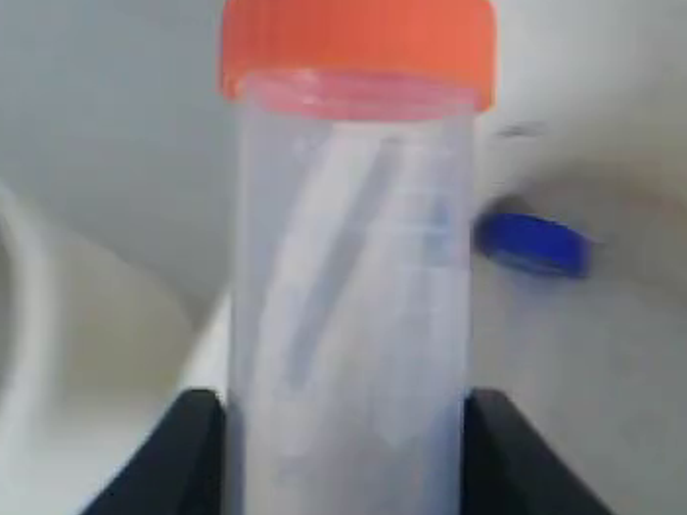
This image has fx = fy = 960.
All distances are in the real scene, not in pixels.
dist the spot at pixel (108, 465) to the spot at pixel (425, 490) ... 8.6 inches.
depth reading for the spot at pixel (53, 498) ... 10.6 inches.
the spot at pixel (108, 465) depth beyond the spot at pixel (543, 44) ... 2.1 inches.
